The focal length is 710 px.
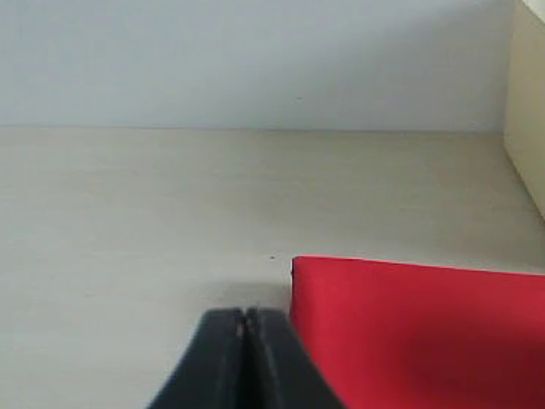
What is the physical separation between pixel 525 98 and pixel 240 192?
0.807 feet

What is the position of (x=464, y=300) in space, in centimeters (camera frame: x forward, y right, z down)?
(45.2, 11.8, 5.9)

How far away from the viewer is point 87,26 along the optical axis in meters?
0.663

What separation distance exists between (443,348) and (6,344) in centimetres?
25.8

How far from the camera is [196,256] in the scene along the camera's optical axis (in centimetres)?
51.0

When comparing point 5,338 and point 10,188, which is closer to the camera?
point 5,338

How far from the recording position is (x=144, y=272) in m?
0.492

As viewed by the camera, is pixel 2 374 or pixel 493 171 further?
pixel 493 171

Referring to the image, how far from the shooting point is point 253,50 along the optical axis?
2.189 ft

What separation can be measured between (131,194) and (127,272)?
0.380 feet

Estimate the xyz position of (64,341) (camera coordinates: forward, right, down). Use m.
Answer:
(0.434, -0.126, 0.082)

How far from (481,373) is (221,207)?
0.815 ft

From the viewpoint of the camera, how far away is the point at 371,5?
2.110 ft

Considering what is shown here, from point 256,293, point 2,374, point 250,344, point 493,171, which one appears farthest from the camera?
point 493,171

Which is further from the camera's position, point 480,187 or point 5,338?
point 480,187

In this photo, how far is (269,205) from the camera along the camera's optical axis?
1.891 ft

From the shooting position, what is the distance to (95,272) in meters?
0.493

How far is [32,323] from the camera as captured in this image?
0.448 meters

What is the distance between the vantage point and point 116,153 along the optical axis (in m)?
0.659

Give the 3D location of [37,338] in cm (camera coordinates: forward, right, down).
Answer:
(43.6, -14.3, 8.1)

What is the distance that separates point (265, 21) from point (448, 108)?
0.194 metres

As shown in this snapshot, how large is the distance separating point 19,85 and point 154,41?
0.145 meters

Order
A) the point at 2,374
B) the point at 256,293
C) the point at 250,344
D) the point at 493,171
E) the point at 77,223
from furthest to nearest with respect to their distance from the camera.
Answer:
the point at 493,171
the point at 77,223
the point at 256,293
the point at 2,374
the point at 250,344
